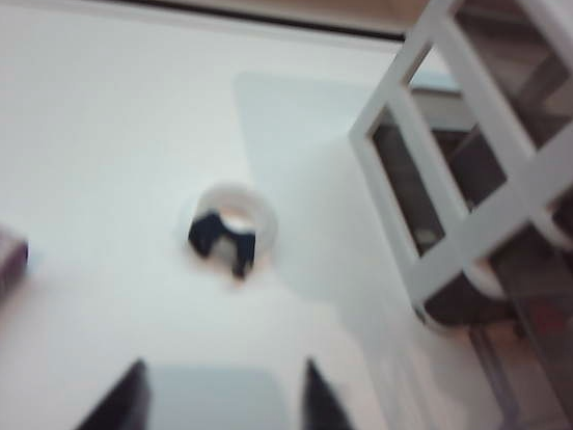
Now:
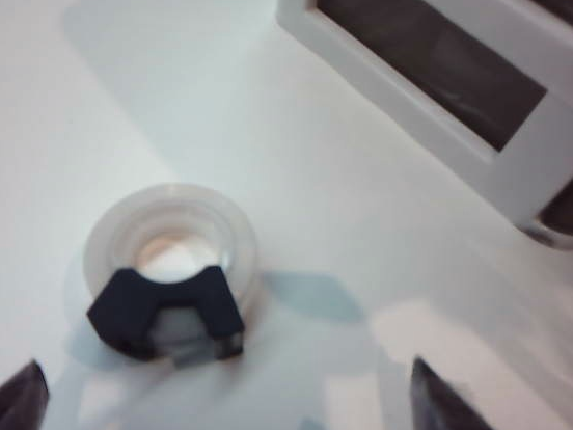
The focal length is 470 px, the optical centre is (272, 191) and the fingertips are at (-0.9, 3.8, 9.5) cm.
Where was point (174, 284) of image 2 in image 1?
[232, 232]
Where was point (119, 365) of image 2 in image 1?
[190, 252]
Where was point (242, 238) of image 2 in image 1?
[271, 227]
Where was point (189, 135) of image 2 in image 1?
[270, 168]
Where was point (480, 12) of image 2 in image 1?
[432, 181]
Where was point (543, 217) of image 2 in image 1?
[425, 306]
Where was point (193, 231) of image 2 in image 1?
[250, 215]
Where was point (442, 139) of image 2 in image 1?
[398, 241]
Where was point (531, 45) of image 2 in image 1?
[445, 209]
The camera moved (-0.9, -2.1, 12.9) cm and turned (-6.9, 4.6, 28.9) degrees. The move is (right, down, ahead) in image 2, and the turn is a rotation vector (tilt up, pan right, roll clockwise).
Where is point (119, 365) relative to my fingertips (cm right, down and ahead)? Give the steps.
Same point in image 1: (190, 252)
Lens distortion: small
With the camera's turn undone = (190, 252) rotated by (6.9, -4.6, -28.9) degrees = (179, 239)
Parallax in y = 239 − 365 = -126 px
Pixels from centre = 239 − 191 = 48 px
Depth = (focal length × move down − pixels from centre × move ahead) / parallax = (470 × (-2.1) − 48 × 12.9) / (-126) = (-987 − 619.2) / (-126) = -1606.2 / (-126) = 12.7 cm
Right of the camera = (x − centre x) × depth / focal length = (119 − 272) × 12.7 / 470 = -4.1 cm
Down from the camera = (y − centre y) × depth / focal length = (365 − 191) × 12.7 / 470 = 4.7 cm
From the fingertips = (right, down, depth) − fingertips = (-4.1, 4.7, 12.7) − (-0.9, 3.8, 9.5) = (-3.2, 0.9, 3.2) cm
Is that point where the fingertips would close? no
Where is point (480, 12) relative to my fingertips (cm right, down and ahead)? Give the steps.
Same point in image 1: (432, 181)
Lens distortion: small
With the camera's turn undone = (432, 181) rotated by (6.9, -4.6, -28.9) degrees = (357, 60)
Parallax in x = 357 − 480 = -123 px
Pixels from centre = 357 − 272 = 85 px
Depth = (focal length × move right − pixels from centre × move ahead) / parallax = (470 × (-0.9) − 85 × 12.9) / (-123) = (-423 − 1096.5) / (-123) = -1519.5 / (-123) = 12.4 cm
Right of the camera = (x − centre x) × depth / focal length = (480 − 272) × 12.4 / 470 = 5.5 cm
Down from the camera = (y − centre y) × depth / focal length = (12 − 191) × 12.4 / 470 = -4.7 cm
From the fingertips = (right, down, depth) − fingertips = (5.5, -4.7, 12.4) − (-0.9, 3.8, 9.5) = (6.4, -8.5, 2.9) cm
Is that point where the fingertips would close? no
